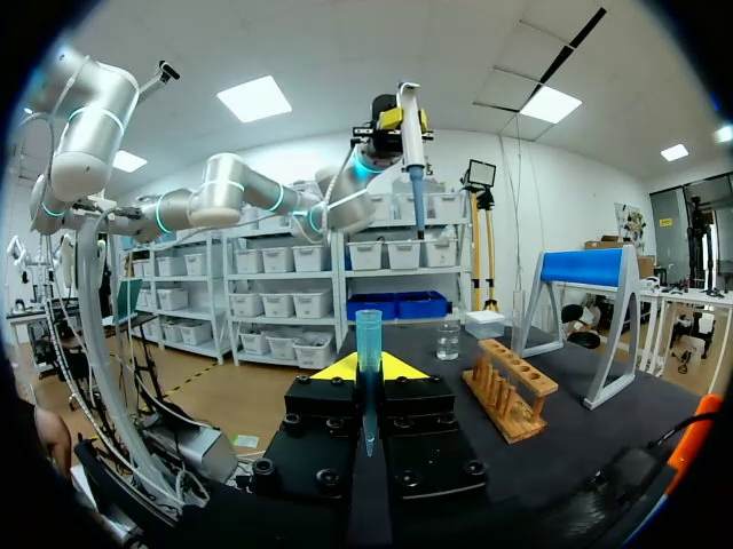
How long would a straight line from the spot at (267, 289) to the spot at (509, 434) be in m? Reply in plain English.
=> Estimated: 2.73 metres.
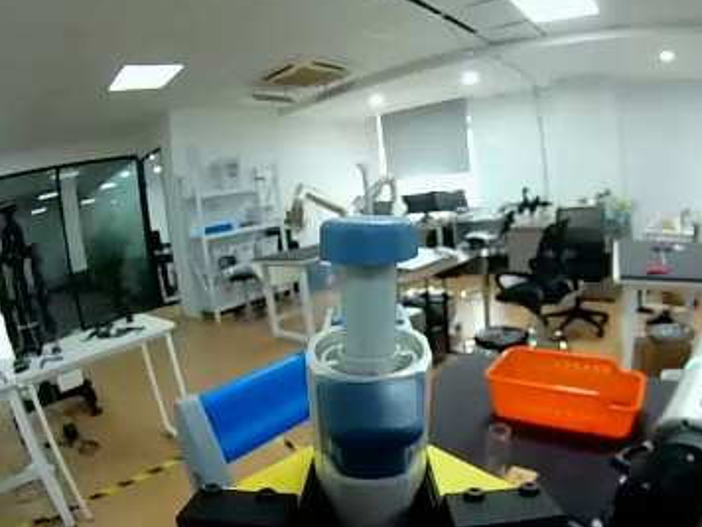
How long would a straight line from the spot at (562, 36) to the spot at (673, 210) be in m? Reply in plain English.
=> Estimated: 2.48 metres.
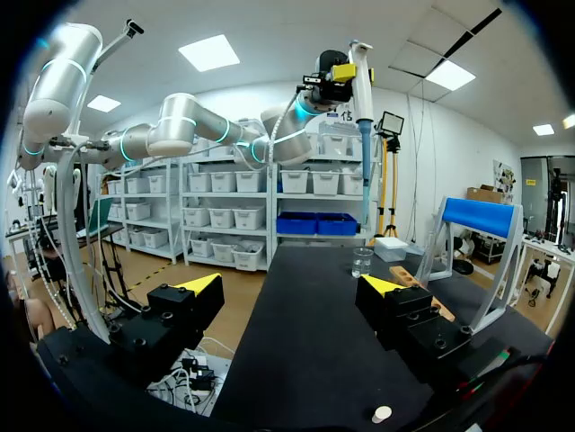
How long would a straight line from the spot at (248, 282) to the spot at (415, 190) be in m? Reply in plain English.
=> Estimated: 2.54 metres.
